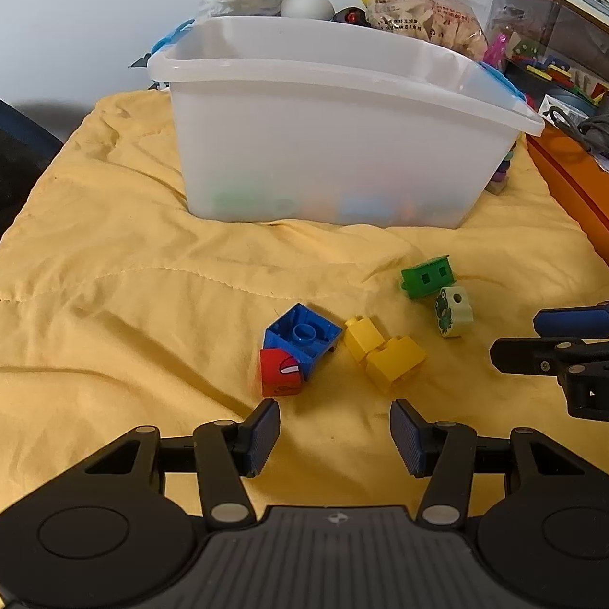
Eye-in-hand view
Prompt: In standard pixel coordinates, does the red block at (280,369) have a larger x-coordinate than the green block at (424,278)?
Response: no

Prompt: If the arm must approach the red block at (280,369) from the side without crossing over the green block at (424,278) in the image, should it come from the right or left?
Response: left

